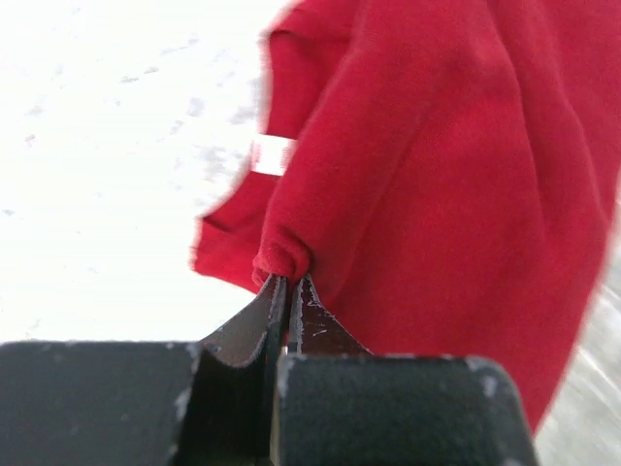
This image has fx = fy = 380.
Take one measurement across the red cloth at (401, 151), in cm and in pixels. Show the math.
Physical size ≈ 21.4 cm
Endpoints: (272, 104), (610, 227)
Size in pixels = √((610 − 272)² + (227 − 104)²) = 360 px
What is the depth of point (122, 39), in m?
0.298
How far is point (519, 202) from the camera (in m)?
0.191
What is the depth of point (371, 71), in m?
0.160
